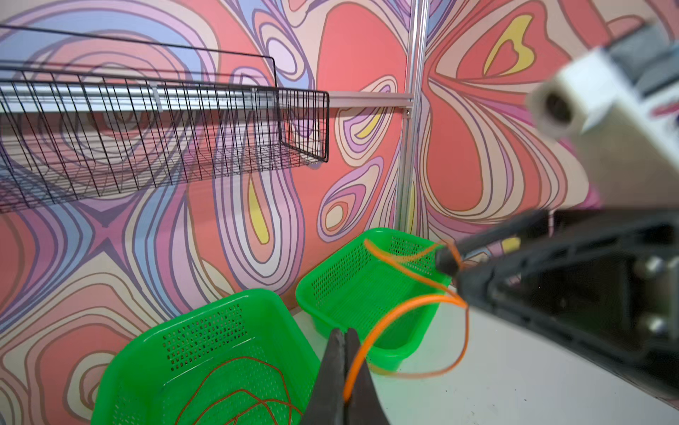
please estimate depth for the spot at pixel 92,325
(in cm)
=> About 36.5 centimeters.
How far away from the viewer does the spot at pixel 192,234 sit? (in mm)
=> It's roughly 429 millimeters from the lens.
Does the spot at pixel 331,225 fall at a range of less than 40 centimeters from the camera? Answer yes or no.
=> No
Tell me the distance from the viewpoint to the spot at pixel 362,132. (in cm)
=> The camera is 62.0 centimeters from the spot at pixel 362,132.
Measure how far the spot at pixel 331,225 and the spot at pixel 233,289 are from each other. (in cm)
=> Just about 26.9 centimeters.
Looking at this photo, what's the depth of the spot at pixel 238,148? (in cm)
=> It's about 44.3 centimeters away.
